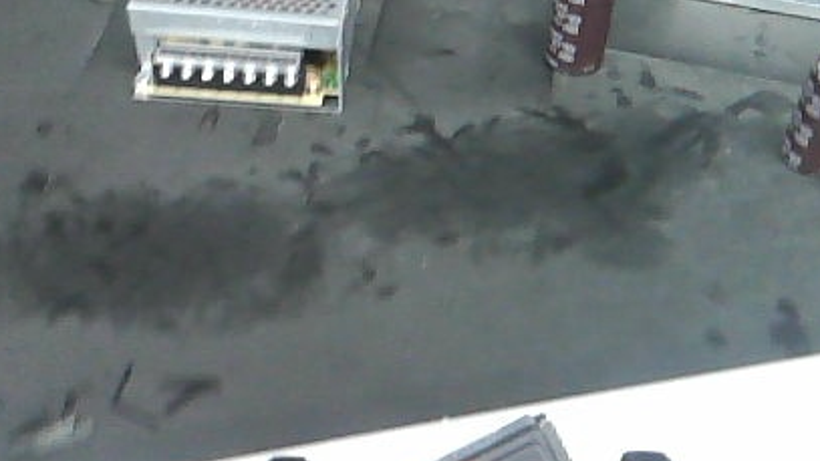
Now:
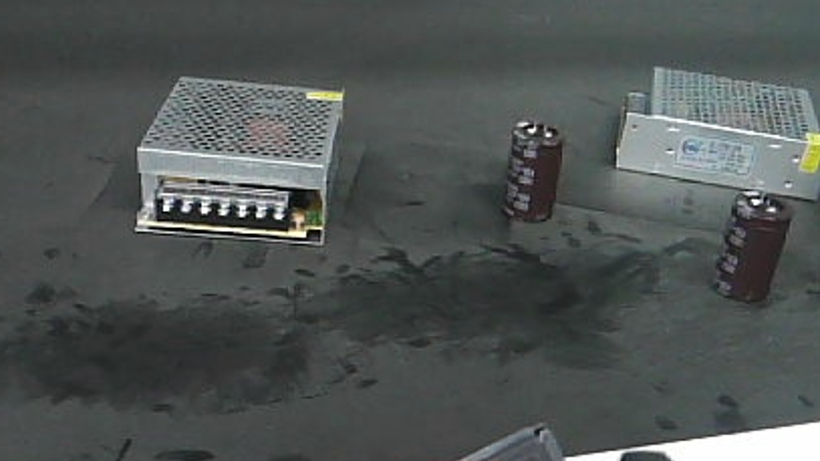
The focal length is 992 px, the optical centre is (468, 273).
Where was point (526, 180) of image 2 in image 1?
[572, 29]
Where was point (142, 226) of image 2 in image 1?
[140, 93]
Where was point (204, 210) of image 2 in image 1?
[206, 76]
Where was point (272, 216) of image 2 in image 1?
[283, 82]
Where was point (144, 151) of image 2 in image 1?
[135, 9]
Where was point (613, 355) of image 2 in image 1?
[661, 250]
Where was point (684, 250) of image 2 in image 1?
[751, 108]
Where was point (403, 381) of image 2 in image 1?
[427, 288]
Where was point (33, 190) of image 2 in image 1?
[23, 44]
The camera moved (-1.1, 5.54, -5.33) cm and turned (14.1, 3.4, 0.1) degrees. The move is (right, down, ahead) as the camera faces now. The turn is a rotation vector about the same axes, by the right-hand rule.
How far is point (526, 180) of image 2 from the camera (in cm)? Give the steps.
Same point in image 1: (572, 29)
Lens distortion: small
Corrected for the turn = (572, 29) rotated by (-14.1, -3.4, -0.1) degrees = (510, 278)
Disparity in y = 278 − 180 = 98 px
Pixels from centre = 278 − 273 = 5 px
Depth = (focal length × move down − pixels from centre × move ahead) ÷ disparity = (992 × 5.54 − 5 × (-5.33)) ÷ 98 = (5495.68 − (-26.65)) ÷ 98 = 5522.33 ÷ 98 = 56.4 cm
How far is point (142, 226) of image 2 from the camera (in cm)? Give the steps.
Same point in image 1: (140, 93)
Lens distortion: small
Corrected for the turn = (140, 93) rotated by (-14.1, -3.4, -0.1) degrees = (78, 339)
Disparity in y = 339 − 226 = 113 px
Pixels from centre = 339 − 273 = 66 px
Depth = (focal length × move down − pixels from centre × move ahead) ÷ disparity = (992 × 5.54 − 66 × (-5.33)) ÷ 113 = (5495.68 − (-351.78)) ÷ 113 = 5847.46 ÷ 113 = 51.7 cm
